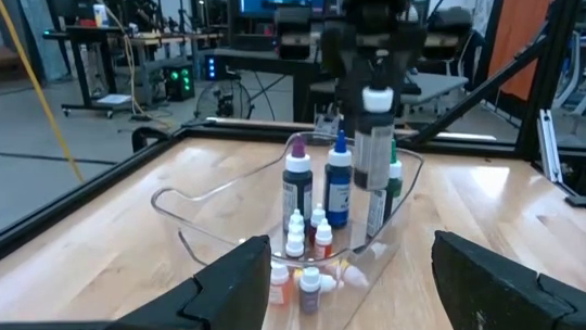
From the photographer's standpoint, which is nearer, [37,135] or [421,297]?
[421,297]

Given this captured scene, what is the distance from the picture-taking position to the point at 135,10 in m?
3.345

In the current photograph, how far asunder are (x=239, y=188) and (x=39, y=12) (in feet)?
14.079

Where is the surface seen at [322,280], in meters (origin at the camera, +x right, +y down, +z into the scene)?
(0.028, 0.107, 0.320)

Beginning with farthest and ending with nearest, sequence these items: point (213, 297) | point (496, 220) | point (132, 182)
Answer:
point (132, 182)
point (496, 220)
point (213, 297)

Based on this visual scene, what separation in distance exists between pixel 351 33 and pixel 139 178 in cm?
42.1

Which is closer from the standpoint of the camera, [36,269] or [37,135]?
[36,269]

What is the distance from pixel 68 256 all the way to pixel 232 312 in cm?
39.4

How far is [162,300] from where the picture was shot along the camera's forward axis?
0.066 meters

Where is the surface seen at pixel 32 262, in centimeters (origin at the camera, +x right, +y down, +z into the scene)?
(-27.2, 10.2, 37.9)

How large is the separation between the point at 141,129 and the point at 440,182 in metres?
0.569

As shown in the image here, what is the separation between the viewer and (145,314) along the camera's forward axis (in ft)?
0.201

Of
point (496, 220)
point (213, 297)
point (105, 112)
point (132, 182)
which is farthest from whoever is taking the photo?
point (105, 112)

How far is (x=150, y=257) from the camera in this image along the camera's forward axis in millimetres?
385

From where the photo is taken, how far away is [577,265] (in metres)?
0.363

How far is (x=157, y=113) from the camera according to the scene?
3.495 metres

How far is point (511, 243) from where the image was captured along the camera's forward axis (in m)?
0.404

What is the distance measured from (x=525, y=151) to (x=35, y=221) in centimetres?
80.6

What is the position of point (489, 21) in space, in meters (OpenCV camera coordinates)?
(1.863, -1.360, 3.236)

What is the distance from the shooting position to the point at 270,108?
2.647 metres

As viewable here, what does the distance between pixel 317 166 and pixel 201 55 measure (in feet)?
12.132

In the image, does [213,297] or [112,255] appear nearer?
[213,297]

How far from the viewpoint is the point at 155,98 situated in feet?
12.407
